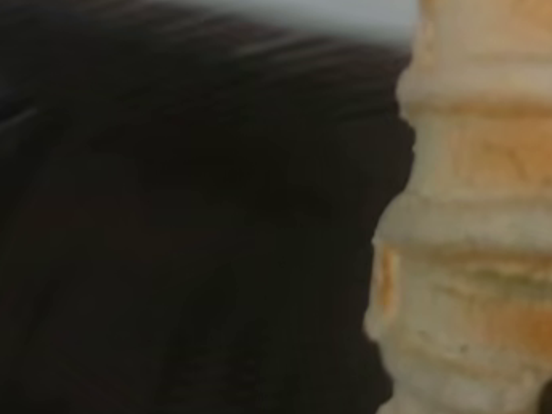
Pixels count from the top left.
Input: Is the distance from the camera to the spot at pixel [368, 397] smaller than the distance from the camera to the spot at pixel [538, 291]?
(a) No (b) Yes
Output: (a) No
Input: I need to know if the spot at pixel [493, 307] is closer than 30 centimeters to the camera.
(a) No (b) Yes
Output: (b) Yes
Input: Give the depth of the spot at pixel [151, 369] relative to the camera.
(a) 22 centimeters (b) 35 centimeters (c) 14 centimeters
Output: (b) 35 centimeters
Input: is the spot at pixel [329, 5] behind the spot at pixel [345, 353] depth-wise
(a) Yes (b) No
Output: (a) Yes
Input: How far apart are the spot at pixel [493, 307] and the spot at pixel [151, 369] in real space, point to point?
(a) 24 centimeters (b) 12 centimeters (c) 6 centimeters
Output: (a) 24 centimeters
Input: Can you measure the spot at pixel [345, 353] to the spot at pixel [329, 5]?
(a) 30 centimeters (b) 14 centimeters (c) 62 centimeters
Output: (b) 14 centimeters
